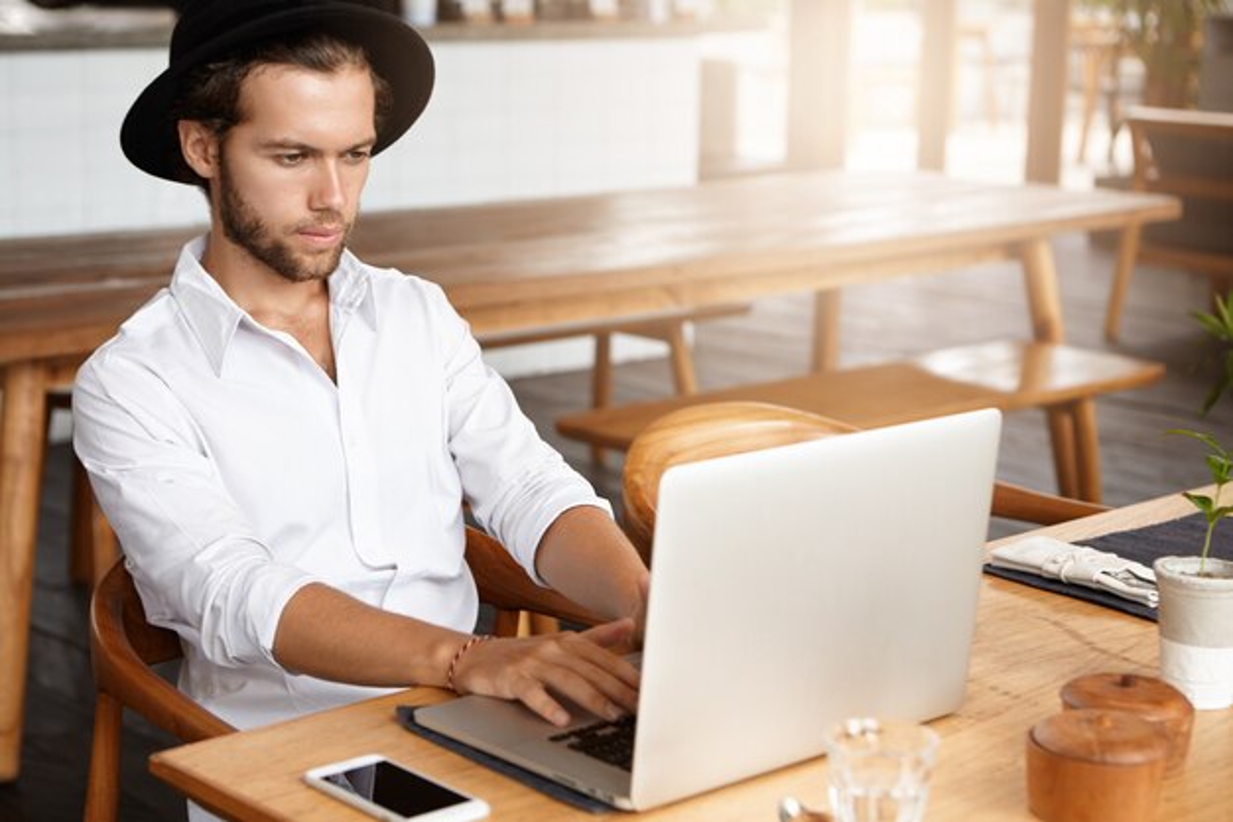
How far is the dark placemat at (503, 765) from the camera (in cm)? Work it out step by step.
Endpoints: (397, 711), (598, 814)
Physical size ≈ 17.9 cm
Size in the image = sqrt((598 - 397)^2 + (814 - 711)^2) = 226 px
Focal length ≈ 2990 px
Depth = focal length * physical size / size in the image = 2990 * 17.9 / 226 = 236.8 cm
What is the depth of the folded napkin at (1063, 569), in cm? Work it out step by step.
Endpoints: (991, 550), (1158, 594)
Physical size ≈ 16.8 cm
Size in the image = sqrt((1158 - 991)^2 + (594 - 550)^2) = 173 px
Depth = focal length * physical size / size in the image = 2990 * 16.8 / 173 = 290.4 cm
